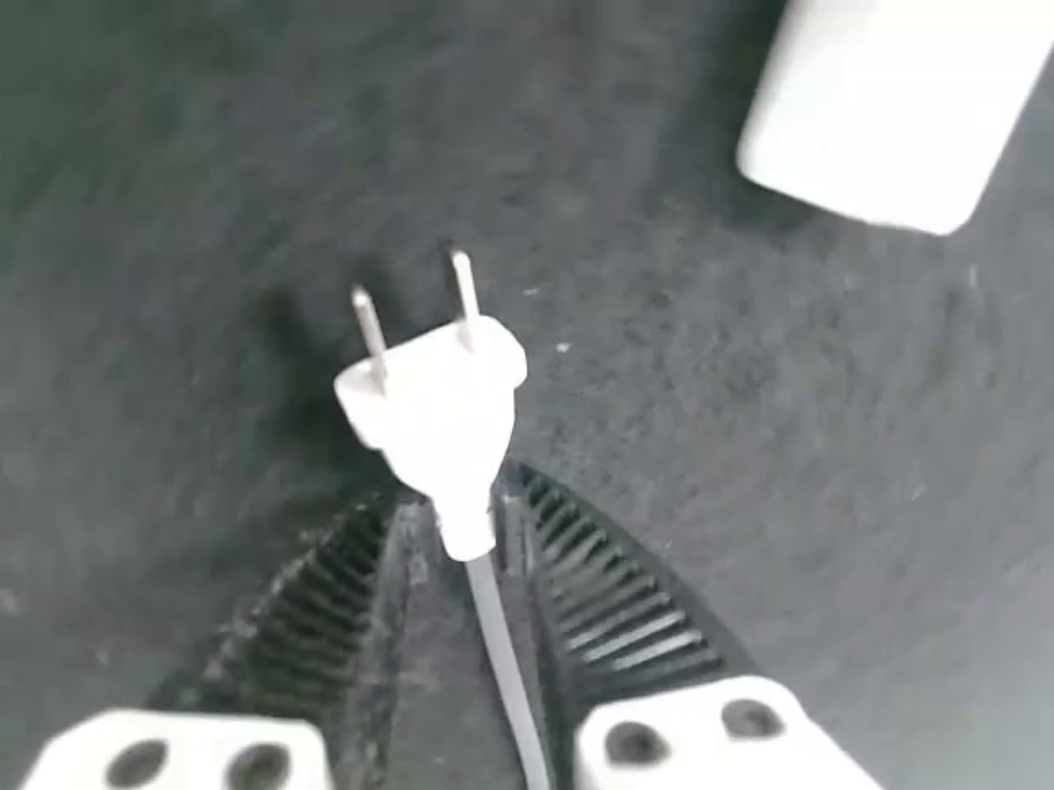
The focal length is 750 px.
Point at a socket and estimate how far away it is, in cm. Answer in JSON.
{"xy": [883, 99], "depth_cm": 10.1}
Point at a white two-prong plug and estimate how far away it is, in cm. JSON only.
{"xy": [438, 395], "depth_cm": 10.2}
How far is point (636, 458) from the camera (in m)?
0.14
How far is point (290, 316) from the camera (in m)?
0.10
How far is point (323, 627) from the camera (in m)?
0.09
